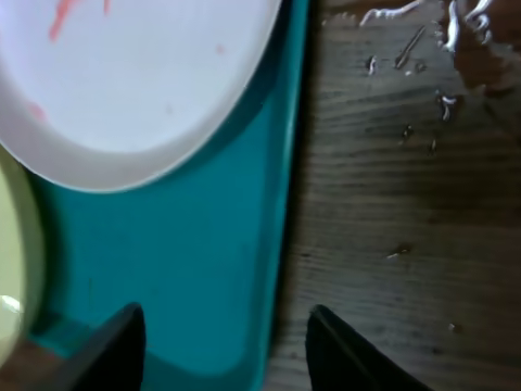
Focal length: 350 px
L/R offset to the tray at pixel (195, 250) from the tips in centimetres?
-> Left by 1.4 cm
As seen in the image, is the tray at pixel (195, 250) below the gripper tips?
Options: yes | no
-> no
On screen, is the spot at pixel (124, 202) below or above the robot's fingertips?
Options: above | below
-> above
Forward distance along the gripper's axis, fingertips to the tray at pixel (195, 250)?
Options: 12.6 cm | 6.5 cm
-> 6.5 cm
